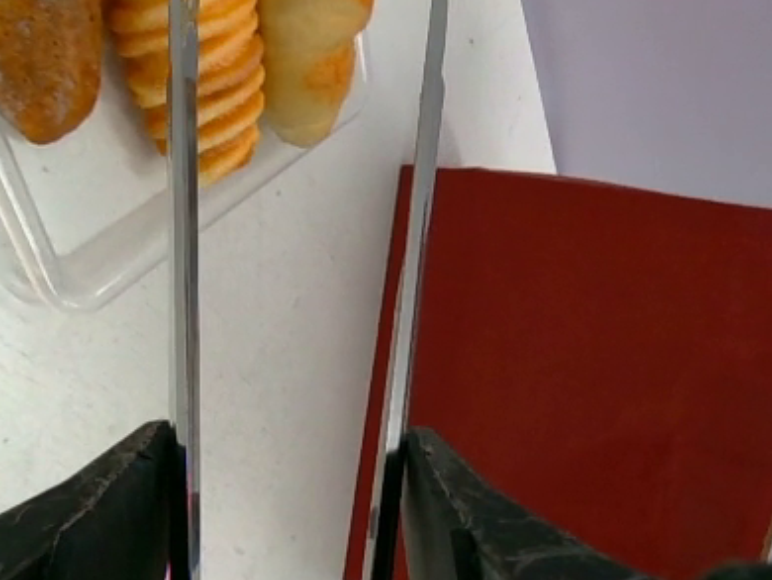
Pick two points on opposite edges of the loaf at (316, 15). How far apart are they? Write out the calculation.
Real size ≈ 4.9 cm
Endpoints: (259, 20), (370, 11)
Apparent size = √((370 - 259)² + (20 - 11)²) = 111 px
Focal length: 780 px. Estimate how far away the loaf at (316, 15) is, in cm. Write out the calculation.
Depth = focal length · real size / apparent size = 780 · 4.9 / 111 = 34.4 cm
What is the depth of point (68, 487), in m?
0.109
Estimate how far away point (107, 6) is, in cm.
28.9
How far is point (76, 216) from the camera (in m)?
0.320
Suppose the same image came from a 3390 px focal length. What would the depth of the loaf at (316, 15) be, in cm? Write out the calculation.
Depth = focal length · real size / apparent size = 3390 · 4.9 / 111 = 149.6 cm
